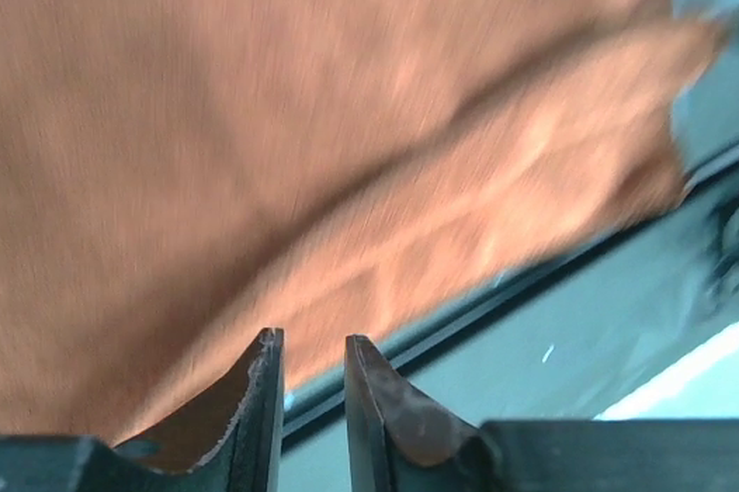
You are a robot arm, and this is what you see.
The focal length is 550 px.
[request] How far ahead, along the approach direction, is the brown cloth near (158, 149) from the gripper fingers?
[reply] 2.3 inches
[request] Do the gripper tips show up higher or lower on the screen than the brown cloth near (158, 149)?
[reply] Lower
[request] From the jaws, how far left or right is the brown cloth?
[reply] Left 1.9 inches
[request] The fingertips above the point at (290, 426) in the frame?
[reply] Yes
